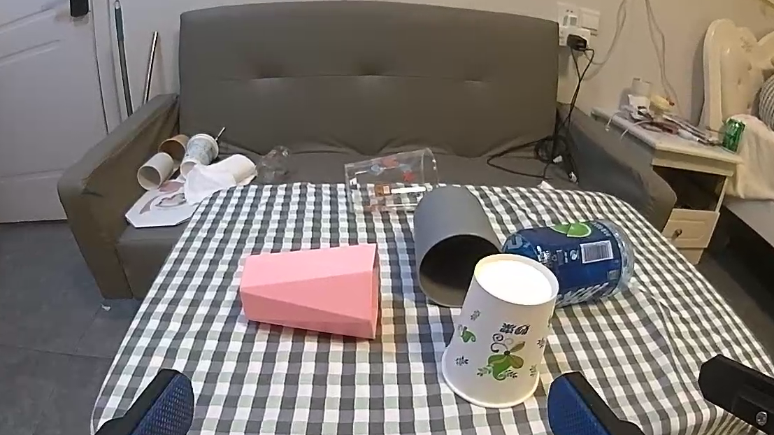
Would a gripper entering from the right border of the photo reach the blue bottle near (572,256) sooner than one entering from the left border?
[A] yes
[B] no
A

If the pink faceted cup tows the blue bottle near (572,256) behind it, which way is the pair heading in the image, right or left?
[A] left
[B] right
A

